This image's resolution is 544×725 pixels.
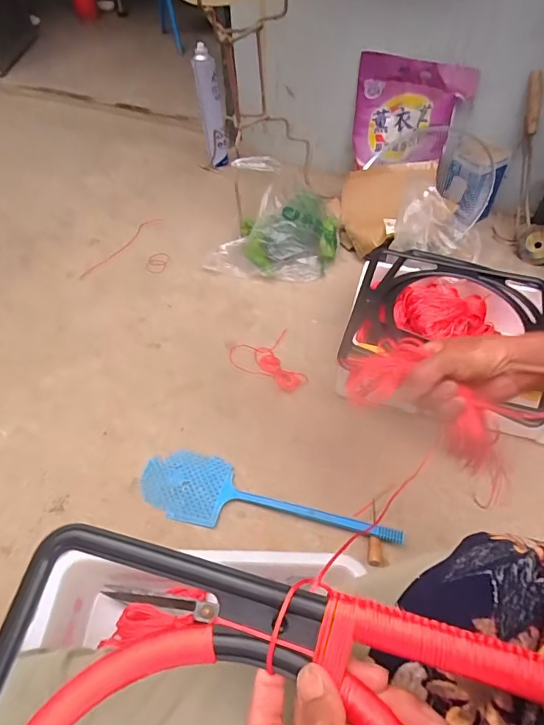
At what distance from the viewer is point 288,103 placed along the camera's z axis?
4.232 feet

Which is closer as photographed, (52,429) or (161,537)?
(161,537)

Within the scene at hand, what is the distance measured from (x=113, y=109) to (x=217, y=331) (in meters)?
1.254

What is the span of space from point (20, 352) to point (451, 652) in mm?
1004

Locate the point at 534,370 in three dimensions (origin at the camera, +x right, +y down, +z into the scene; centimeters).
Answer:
(23.6, 0.8, 39.4)

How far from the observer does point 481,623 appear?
0.276 meters

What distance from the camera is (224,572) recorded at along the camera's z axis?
0.269 metres

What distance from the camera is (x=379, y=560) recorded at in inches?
26.04

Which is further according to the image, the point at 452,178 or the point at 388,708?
the point at 452,178

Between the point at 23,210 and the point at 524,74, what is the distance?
1.356m

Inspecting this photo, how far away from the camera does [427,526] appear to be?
699 mm

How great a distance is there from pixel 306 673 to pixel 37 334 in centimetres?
99.0

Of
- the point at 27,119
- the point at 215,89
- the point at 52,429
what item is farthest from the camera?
the point at 27,119

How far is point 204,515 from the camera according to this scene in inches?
27.84

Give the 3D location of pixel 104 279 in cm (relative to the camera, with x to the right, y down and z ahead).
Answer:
(-41.8, -20.7, 109.8)

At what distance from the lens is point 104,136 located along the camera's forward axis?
1647 mm

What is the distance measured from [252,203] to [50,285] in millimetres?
716

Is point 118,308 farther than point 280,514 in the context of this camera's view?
Yes

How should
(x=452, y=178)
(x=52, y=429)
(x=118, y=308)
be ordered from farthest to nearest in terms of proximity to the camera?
(x=452, y=178) > (x=118, y=308) > (x=52, y=429)

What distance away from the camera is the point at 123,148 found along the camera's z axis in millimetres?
1567

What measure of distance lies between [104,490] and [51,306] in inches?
21.27

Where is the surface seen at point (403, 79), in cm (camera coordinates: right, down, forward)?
(33.0, -70.8, 109.8)

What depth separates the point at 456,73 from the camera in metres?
1.049
